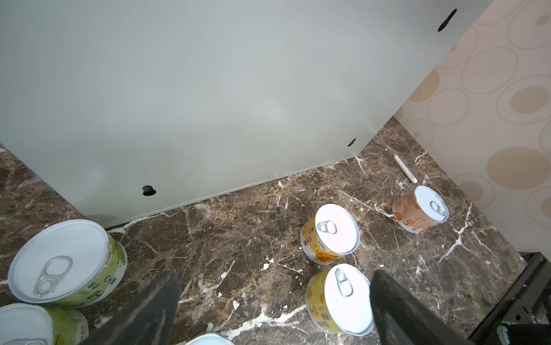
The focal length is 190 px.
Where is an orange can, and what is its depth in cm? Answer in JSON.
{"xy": [419, 210], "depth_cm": 37.3}
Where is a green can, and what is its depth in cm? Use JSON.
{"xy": [67, 267], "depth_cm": 19.3}
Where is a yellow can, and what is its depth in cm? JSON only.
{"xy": [330, 234], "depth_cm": 29.1}
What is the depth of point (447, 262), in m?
0.396
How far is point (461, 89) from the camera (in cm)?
56.5
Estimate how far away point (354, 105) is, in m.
0.304
